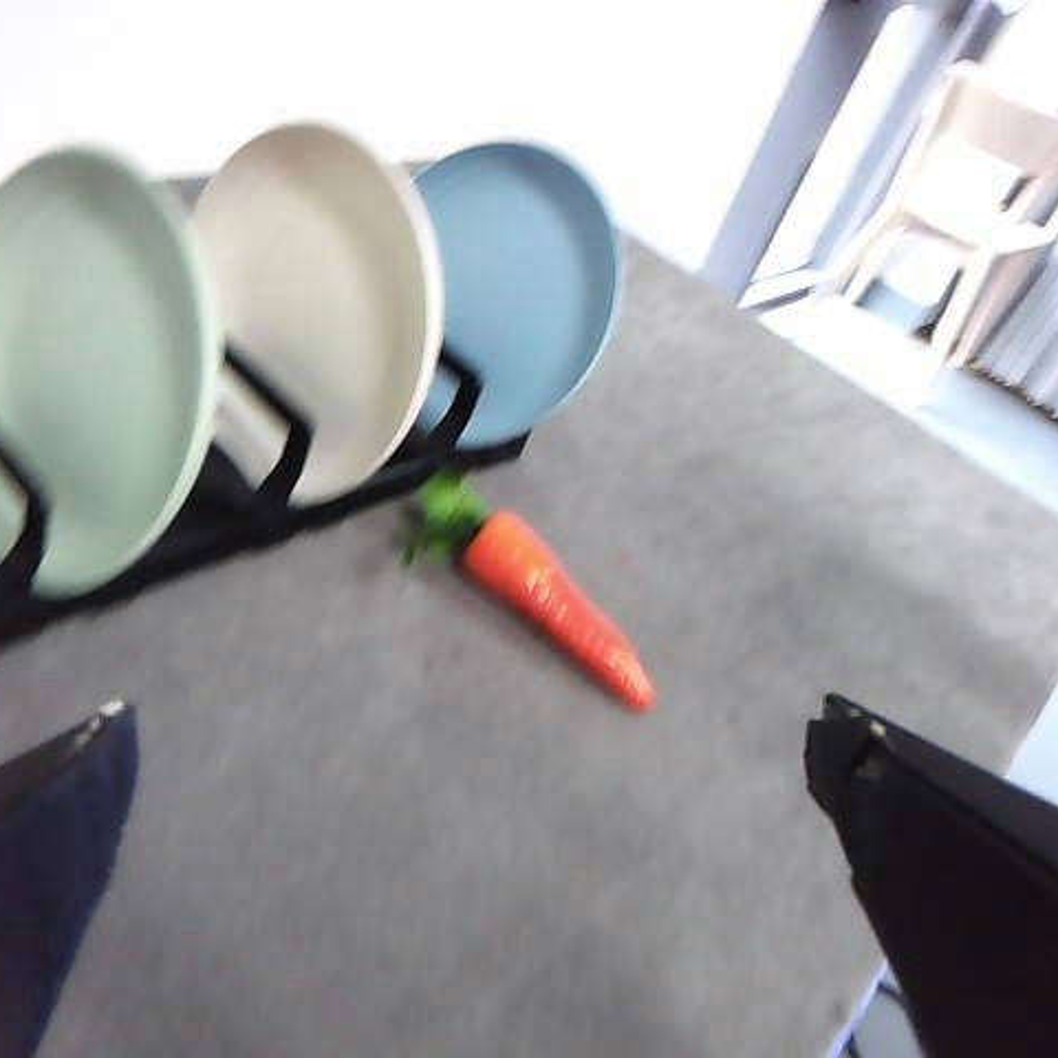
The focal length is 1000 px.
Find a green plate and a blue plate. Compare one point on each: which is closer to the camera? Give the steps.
Green plate: at (73, 318), depth ≈ 50.0 cm
Blue plate: at (530, 243), depth ≈ 67.9 cm
Compare the depths: 50.0 < 67.9
Closer to the camera: green plate
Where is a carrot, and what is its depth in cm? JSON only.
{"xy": [499, 549], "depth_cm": 55.7}
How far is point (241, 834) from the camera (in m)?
0.426
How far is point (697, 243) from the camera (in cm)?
171.2
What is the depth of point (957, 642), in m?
0.691
